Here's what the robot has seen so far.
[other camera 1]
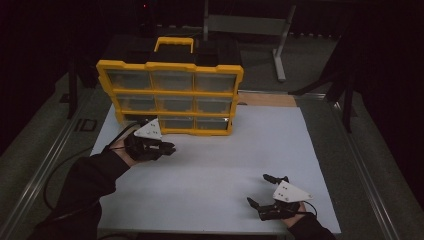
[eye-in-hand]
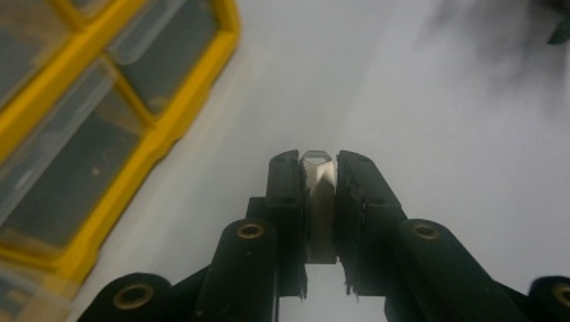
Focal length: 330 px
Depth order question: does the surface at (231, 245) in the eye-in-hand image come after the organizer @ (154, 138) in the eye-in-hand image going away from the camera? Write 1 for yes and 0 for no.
0

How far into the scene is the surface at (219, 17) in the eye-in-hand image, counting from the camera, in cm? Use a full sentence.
The surface at (219, 17) in the eye-in-hand image sits 30.2 centimeters from the camera.

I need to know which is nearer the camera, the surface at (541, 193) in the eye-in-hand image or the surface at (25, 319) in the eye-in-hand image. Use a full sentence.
Checking the surface at (541, 193) in the eye-in-hand image against the surface at (25, 319) in the eye-in-hand image, the one with less depth is the surface at (25, 319) in the eye-in-hand image.

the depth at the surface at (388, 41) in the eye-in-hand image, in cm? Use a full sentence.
The estimated depth of the surface at (388, 41) in the eye-in-hand image from the camera is 32.9 centimeters.

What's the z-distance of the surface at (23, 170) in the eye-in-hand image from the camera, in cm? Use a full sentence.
The depth of the surface at (23, 170) in the eye-in-hand image is 16.9 centimeters.

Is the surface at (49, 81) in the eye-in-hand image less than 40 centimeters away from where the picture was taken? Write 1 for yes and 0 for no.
1

